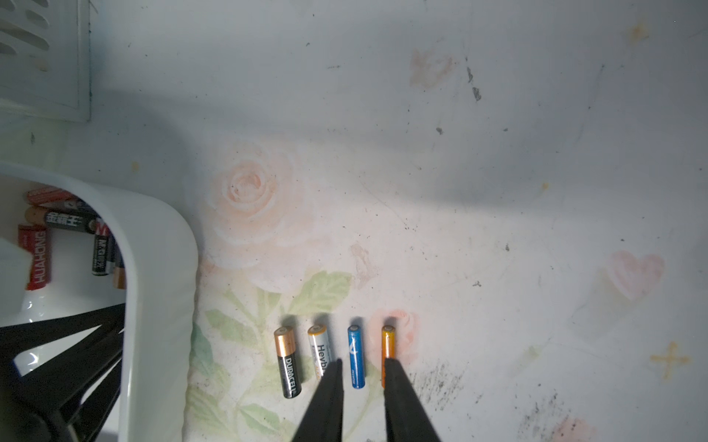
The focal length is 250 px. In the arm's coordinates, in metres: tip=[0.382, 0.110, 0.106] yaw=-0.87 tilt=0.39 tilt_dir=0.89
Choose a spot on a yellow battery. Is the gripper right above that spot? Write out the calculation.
Yellow battery: at (387, 330)
Spot straight below the gripper: (366, 287)
Offset right in the image ≈ 0.016 m
Offset up in the image ≈ -0.028 m
Image right, in the arm's axes = (cos(yaw), sin(yaw)) = (cos(-0.87), sin(-0.87)) = (0.645, -0.764)
Image up, in the arm's axes = (-sin(yaw), cos(yaw)) = (0.764, 0.645)
Move = offset right × image right + offset up × image up = 0.016 × (0.645, -0.764) + (-0.028) × (0.764, 0.645) = (-0.011, -0.030) m
Goal = tip + move = (0.382, 0.110) + (-0.011, -0.030) = (0.371, 0.080) m
Length of the move = √((-0.011)² + (-0.030)²) = 0.032 m
Lined up (within 0.02 m)? 0.032 ≥ 0.02, so no
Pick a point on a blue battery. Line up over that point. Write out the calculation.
Blue battery: at (355, 330)
Spot straight below the gripper: (366, 287)
Offset right in the image ≈ -0.007 m
Offset up in the image ≈ -0.028 m
Image right, in the arm's axes = (cos(yaw), sin(yaw)) = (cos(-0.87), sin(-0.87)) = (0.645, -0.764)
Image up, in the arm's axes = (-sin(yaw), cos(yaw)) = (0.764, 0.645)
Move = offset right × image right + offset up × image up = -0.007 × (0.645, -0.764) + (-0.028) × (0.764, 0.645) = (-0.026, -0.013) m
Goal = tip + move = (0.382, 0.110) + (-0.026, -0.013) = (0.356, 0.097) m
Length of the move = √((-0.026)² + (-0.013)²) = 0.029 m
Lined up already (within 0.02 m)? 0.029 ≥ 0.02, so no
